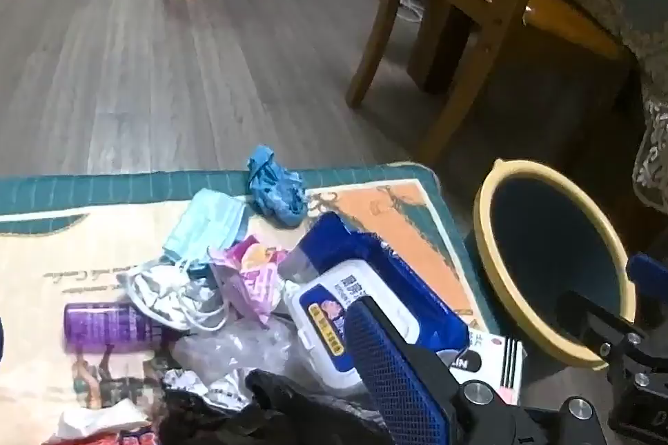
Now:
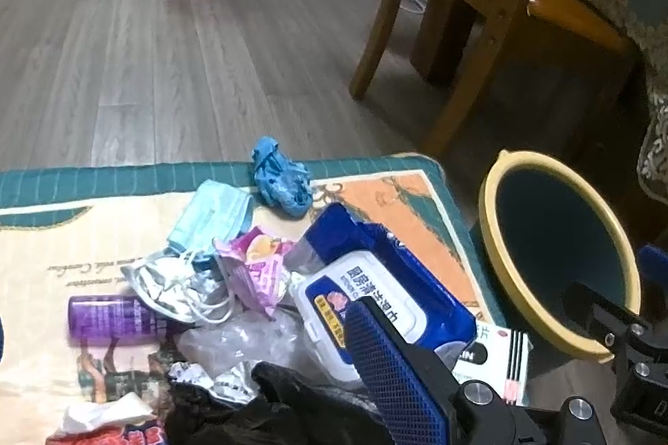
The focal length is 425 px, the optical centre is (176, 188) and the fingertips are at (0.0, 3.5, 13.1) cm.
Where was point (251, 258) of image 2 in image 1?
[245, 266]
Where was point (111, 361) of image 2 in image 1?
[106, 368]
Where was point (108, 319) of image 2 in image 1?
[104, 325]
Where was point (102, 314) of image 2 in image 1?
[97, 321]
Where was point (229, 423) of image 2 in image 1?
[223, 430]
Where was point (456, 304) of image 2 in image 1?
[449, 312]
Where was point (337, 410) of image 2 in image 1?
[330, 417]
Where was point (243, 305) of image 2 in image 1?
[238, 313]
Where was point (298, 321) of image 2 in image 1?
[292, 329]
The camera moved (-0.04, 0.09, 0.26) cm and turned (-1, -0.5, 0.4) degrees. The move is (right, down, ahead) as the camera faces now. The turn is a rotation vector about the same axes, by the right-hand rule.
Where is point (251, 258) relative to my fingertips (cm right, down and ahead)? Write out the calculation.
Same point in image 1: (245, 266)
Lens distortion: small
Without the rotation = (245, 266) rotated by (1, 0.5, -0.4) degrees = (249, 258)
Shift in x = 249 - 251 = -2 px, too small to triangulate
Depth: about 29.8 cm
Right of the camera: about 5.4 cm
Down from the camera: about 5.0 cm
Offset = (right, down, depth) - fingertips = (5.4, 5.0, 29.8) - (0.0, 3.5, 13.1) = (5.4, 1.5, 16.7) cm
Between the fingers? no
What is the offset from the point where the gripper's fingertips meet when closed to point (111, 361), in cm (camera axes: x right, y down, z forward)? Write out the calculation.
Same point in image 1: (106, 368)
Lens distortion: too large to triangulate
Depth: about 28.8 cm
Right of the camera: about -4.7 cm
Down from the camera: about 12.6 cm
Offset = (right, down, depth) - fingertips = (-4.7, 12.6, 28.8) - (0.0, 3.5, 13.1) = (-4.7, 9.1, 15.7) cm
Between the fingers? no
